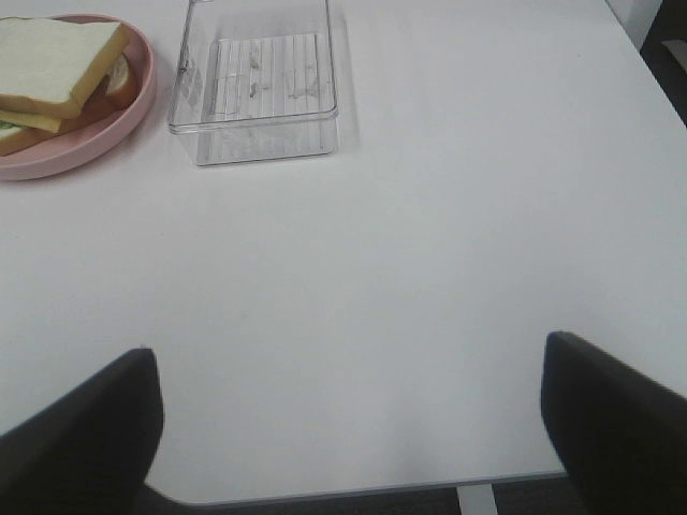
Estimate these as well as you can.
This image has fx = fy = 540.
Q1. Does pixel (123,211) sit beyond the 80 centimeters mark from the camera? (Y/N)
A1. N

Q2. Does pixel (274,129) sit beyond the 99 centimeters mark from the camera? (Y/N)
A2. N

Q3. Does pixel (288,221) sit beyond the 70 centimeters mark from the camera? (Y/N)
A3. N

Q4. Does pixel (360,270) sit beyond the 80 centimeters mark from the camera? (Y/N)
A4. N

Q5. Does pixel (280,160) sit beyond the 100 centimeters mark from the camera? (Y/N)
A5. N

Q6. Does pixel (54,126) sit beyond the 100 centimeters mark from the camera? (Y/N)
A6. N

